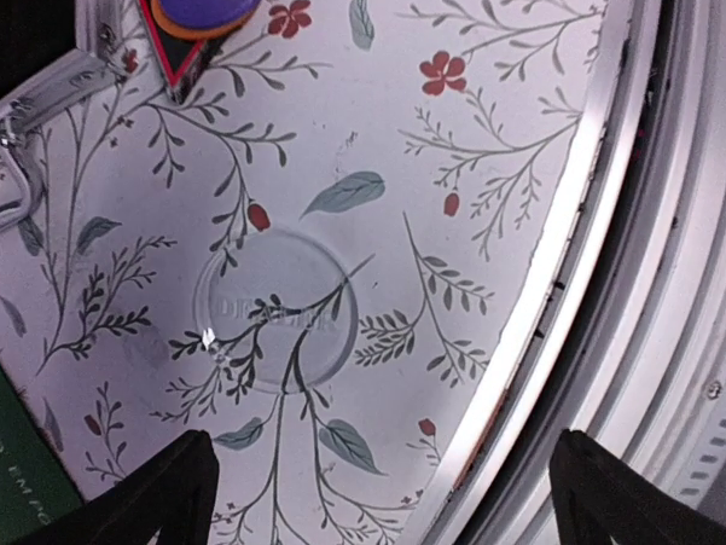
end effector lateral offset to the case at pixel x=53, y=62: 12 cm to the left
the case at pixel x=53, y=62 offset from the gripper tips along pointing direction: 6 cm
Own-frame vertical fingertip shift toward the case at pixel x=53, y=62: up
